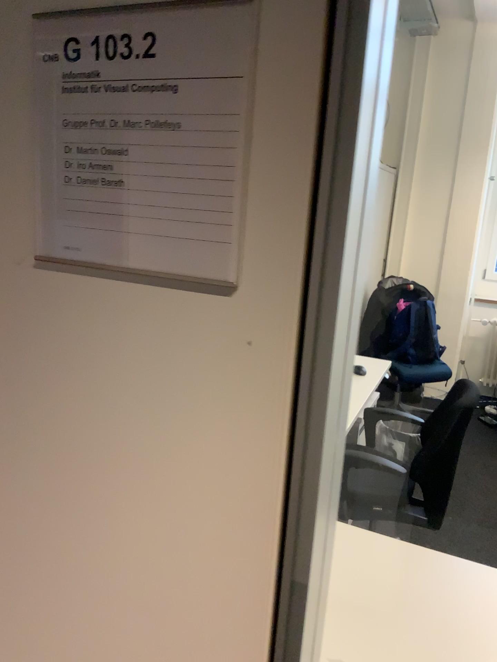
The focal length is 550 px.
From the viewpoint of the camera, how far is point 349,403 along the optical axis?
1046mm

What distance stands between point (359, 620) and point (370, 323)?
1031 mm

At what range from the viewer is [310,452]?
46 cm

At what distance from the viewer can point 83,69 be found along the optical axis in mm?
490

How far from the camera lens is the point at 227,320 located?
46 cm

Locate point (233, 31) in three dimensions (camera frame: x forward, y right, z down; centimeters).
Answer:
(42, -1, -22)

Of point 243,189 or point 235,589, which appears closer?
point 243,189

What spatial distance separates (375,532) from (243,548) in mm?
1532

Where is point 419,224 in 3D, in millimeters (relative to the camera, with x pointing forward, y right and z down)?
(4531, 1405, -808)

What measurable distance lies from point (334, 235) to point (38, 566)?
488 mm

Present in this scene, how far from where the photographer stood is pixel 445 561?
4.43 ft

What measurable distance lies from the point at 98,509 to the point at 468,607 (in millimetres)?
1010

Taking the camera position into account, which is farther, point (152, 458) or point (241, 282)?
point (152, 458)

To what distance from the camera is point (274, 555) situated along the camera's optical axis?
1.60ft

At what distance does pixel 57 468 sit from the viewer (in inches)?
22.6

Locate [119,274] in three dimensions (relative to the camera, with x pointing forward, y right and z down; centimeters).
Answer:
(50, -12, -5)

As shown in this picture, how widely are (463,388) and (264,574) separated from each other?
0.65 m

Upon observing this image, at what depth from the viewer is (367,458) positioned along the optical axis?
2.08 m

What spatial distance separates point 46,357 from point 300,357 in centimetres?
27

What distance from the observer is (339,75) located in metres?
0.39

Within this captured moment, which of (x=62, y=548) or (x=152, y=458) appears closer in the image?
(x=152, y=458)

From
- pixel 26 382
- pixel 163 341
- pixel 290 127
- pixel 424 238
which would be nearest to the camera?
pixel 290 127

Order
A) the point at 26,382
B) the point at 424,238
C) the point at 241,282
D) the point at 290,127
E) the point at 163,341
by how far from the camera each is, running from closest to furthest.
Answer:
the point at 290,127, the point at 241,282, the point at 163,341, the point at 26,382, the point at 424,238
